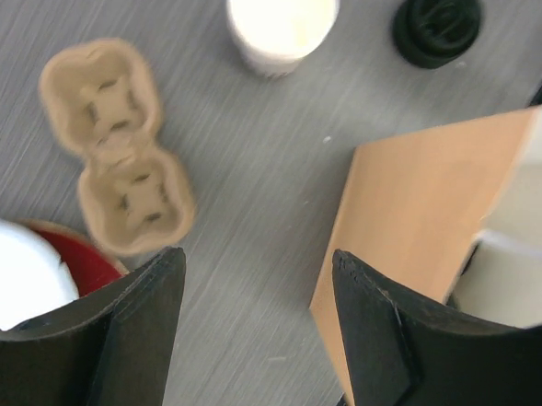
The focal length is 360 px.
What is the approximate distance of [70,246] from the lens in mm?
408

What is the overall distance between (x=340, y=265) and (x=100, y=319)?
0.09 metres

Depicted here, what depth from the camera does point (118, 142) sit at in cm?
35.6

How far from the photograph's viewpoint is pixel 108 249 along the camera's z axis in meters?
0.37

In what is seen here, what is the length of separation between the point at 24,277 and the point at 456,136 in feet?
1.48

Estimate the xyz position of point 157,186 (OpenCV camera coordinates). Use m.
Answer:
(-0.127, -0.018, 0.403)

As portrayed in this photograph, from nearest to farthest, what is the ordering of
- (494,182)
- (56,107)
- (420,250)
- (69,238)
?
(494,182), (420,250), (56,107), (69,238)

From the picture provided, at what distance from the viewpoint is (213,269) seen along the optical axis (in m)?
0.44

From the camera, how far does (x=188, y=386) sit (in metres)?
0.45

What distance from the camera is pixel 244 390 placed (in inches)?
17.85

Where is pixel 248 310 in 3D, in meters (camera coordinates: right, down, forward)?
(-0.028, 0.134, 0.446)

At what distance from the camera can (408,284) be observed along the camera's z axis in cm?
23.7

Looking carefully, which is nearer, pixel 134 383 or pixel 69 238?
pixel 134 383

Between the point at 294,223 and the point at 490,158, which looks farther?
the point at 294,223

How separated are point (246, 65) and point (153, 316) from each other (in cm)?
37.3

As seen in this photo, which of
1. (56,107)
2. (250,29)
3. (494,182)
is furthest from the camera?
(56,107)

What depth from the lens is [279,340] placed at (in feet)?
1.48

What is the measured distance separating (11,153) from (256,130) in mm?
287

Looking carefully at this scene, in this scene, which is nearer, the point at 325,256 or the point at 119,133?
the point at 119,133

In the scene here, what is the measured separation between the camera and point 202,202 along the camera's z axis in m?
0.43

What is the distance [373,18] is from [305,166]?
0.625 ft

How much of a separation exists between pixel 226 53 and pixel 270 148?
0.395 ft

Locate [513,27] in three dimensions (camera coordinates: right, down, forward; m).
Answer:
(0.294, -0.212, 0.441)
